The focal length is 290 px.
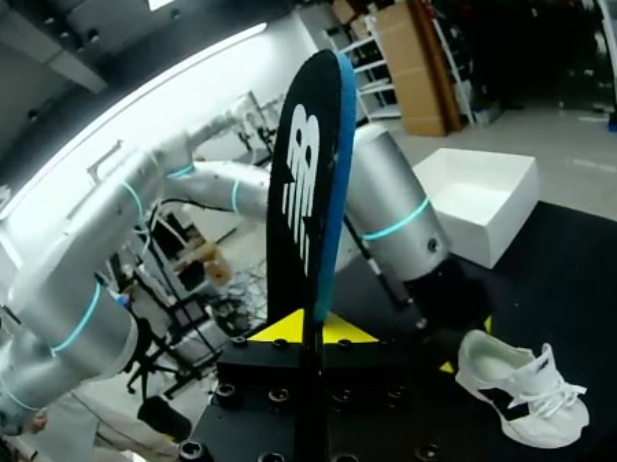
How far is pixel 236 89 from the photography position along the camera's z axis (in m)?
4.219

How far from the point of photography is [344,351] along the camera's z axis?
84mm

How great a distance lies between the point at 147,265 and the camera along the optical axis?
1.931 metres

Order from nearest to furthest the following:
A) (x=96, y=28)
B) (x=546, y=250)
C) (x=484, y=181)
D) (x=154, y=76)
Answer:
1. (x=546, y=250)
2. (x=484, y=181)
3. (x=96, y=28)
4. (x=154, y=76)

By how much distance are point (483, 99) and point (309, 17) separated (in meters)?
3.311

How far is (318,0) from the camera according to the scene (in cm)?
404.3

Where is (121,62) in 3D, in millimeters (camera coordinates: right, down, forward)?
(-3084, -2653, 3397)

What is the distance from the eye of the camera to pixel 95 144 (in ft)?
12.037

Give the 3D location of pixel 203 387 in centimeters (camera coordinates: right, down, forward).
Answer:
(-73.0, 110.4, 172.9)

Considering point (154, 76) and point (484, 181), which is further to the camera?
point (154, 76)

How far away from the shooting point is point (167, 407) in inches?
54.85

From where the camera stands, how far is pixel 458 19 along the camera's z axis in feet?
7.827

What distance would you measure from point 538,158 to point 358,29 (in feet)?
11.736

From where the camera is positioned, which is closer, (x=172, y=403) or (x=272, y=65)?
(x=172, y=403)

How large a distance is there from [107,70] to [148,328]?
162.87 inches

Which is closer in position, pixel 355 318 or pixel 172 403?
pixel 355 318

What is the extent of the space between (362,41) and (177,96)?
308.2cm

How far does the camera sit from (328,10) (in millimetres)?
4155

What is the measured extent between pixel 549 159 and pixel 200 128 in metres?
2.673

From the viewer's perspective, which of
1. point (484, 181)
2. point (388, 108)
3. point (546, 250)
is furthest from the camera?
point (388, 108)

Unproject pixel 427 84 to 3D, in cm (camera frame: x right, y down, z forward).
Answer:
(142.6, -174.1, 295.5)

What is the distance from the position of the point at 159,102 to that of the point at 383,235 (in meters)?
4.784

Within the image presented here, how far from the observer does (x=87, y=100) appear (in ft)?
11.111
